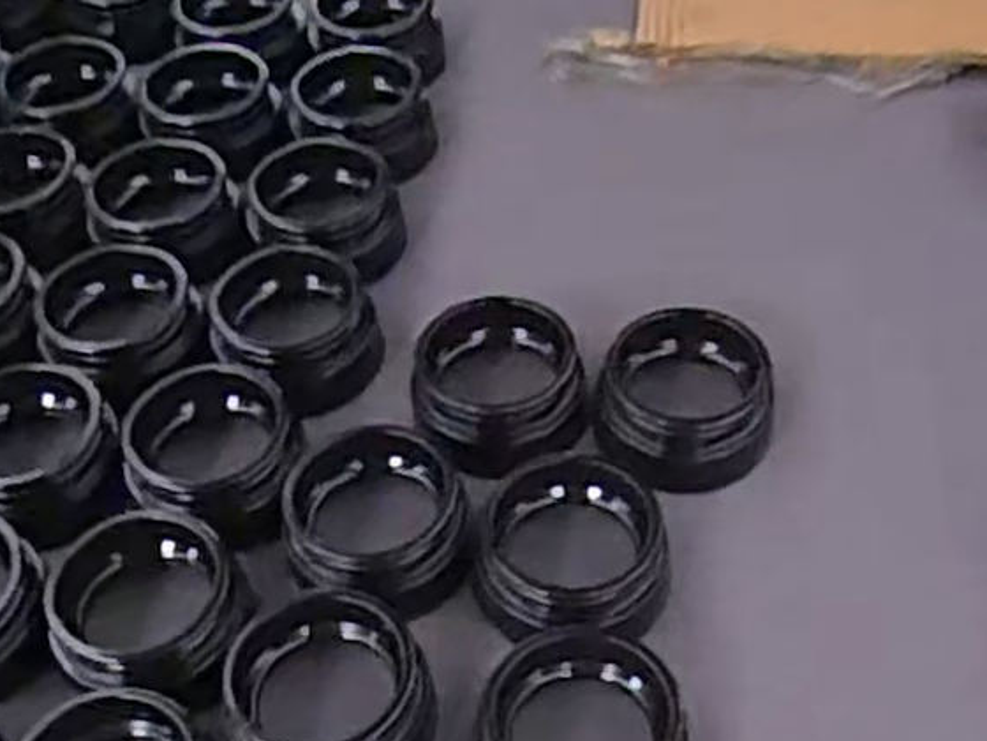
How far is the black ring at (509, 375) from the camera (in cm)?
49.6
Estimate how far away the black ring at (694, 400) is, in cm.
48.9
